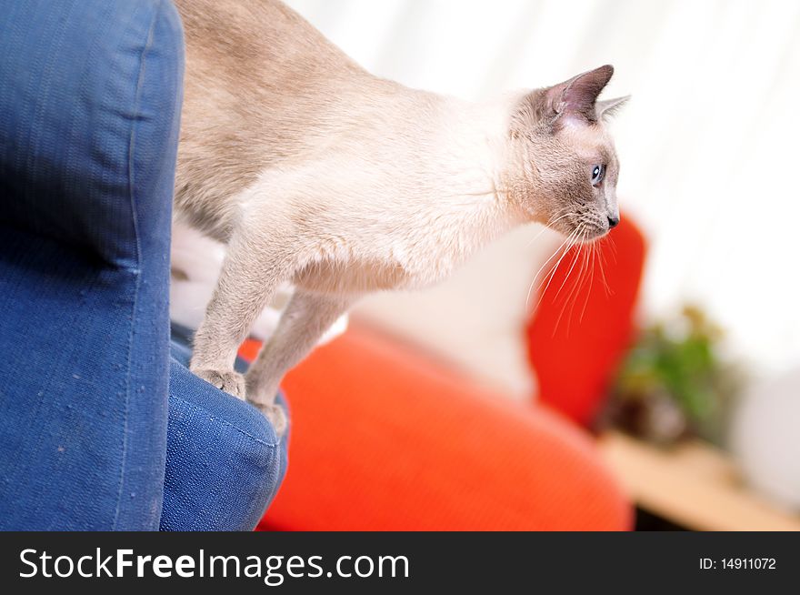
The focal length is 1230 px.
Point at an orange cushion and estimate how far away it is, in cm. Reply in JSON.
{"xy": [428, 450], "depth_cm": 164.8}
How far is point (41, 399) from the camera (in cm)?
89.7
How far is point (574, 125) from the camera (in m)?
1.086
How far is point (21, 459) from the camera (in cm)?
89.1
